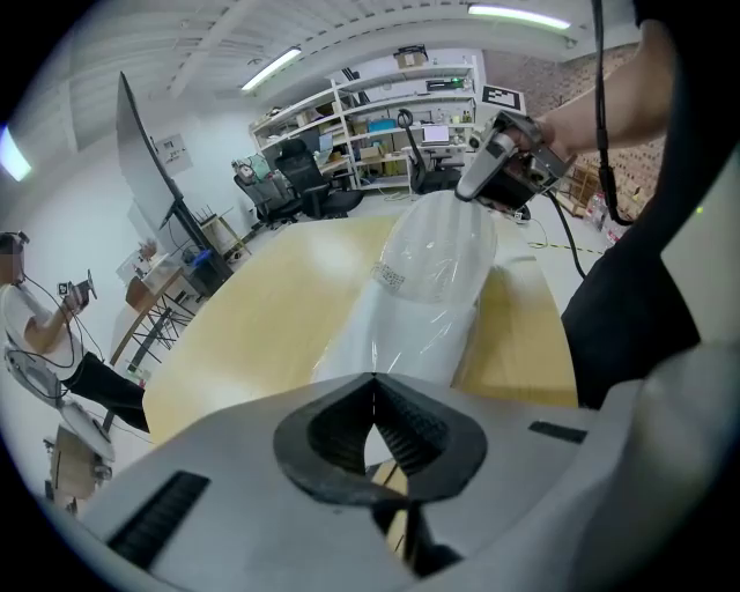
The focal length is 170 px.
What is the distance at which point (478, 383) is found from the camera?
0.13 metres

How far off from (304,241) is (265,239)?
2.70 m

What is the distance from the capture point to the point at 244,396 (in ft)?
0.51

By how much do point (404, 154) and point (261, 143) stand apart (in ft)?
9.20

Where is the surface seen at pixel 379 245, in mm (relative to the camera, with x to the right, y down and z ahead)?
(14, -79, 307)

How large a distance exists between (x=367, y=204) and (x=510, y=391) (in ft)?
9.52

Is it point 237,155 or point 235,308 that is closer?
point 235,308

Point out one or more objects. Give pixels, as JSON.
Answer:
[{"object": "bagged shoe", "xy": [435, 267]}]

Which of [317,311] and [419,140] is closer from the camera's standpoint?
[317,311]

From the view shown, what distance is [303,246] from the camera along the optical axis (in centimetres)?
37.2

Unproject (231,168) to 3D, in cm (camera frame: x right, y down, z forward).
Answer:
(-239.7, -208.5, 214.8)

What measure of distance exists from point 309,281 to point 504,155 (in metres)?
0.32

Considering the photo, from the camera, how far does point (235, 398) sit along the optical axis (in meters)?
0.15

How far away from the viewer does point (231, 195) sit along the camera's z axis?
2.27 m

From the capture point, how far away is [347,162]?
2.48 metres

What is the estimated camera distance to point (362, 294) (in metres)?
0.21

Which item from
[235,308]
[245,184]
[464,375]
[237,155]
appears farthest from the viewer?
[237,155]

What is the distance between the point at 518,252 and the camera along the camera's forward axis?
0.22 metres
